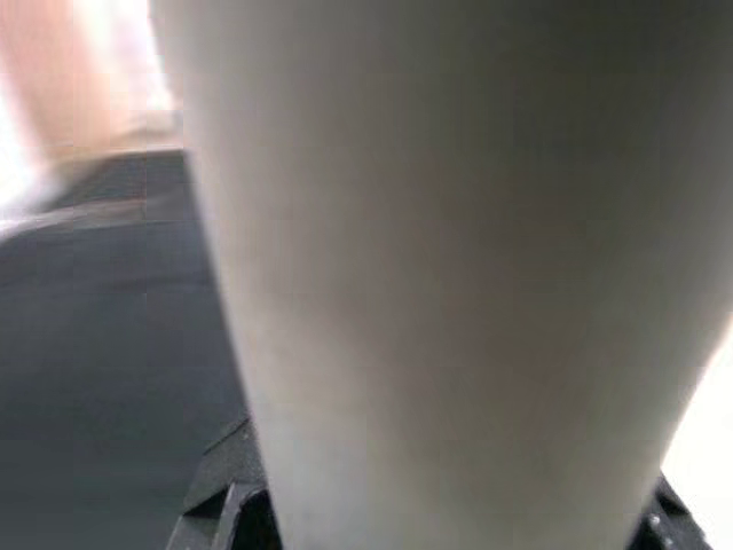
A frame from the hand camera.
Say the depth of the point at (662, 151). I'd estimate 3.7 centimeters.
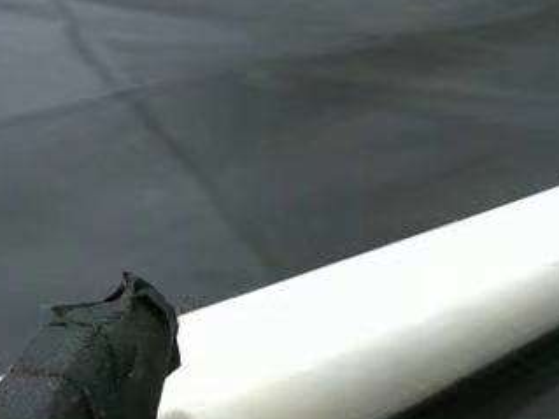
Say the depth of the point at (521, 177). I'd estimate 25.3 centimeters.
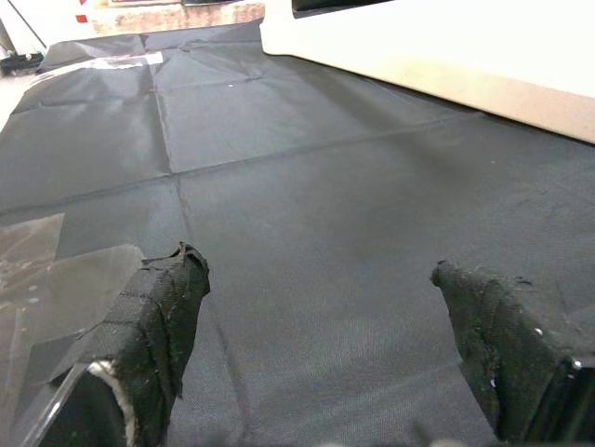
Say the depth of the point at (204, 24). I'd estimate 93.2 centimeters.
